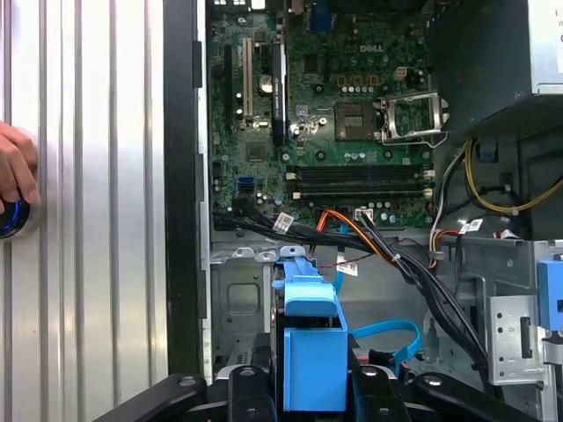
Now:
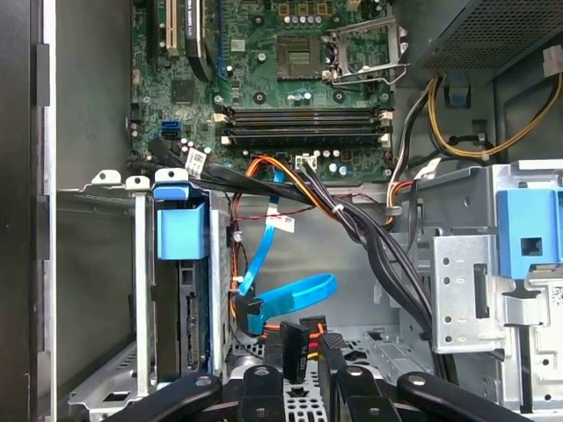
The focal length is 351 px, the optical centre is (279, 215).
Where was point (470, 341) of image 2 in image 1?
[518, 376]
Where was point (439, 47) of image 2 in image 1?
[479, 125]
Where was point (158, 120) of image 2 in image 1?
[235, 175]
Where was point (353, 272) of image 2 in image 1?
[397, 303]
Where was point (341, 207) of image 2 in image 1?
[399, 256]
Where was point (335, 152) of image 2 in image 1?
[386, 204]
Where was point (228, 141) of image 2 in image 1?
[299, 197]
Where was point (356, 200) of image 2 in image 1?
[403, 243]
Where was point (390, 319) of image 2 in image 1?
[429, 342]
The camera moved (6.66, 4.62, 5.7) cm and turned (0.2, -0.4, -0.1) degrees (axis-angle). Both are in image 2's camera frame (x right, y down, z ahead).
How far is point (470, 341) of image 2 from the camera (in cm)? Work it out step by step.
Match in image 1: (518, 376)
Lens distortion: small
Corrected for the turn = (518, 376) rotated by (-0.2, 0.4, 0.1) degrees = (522, 379)
Shift in x = 522 − 470 = 52 px
Pixels from centre = 522 − 279 = 243 px
Depth = (focal length × move right − pixels from centre × move ahead) / shift = (351 × 6.66 − 243 × 5.7) / 52 = (2337.66 − 1385.1) / 52 = 952.56 / 52 = 18.3 cm
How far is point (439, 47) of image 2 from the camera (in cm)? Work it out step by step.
Match in image 1: (479, 125)
Lens distortion: small
Corrected for the turn = (479, 125) rotated by (-0.2, 0.4, 0.1) degrees = (482, 126)
Shift in y = 126 − 47 = 79 px
Pixels from centre = 126 − 215 = -89 px
Depth = (focal length × move down − pixels from centre × move ahead) / shift = (351 × 4.62 − (-89) × 5.7) / 79 = (1621.62 − (-507.3)) / 79 = 2128.92 / 79 = 26.9 cm
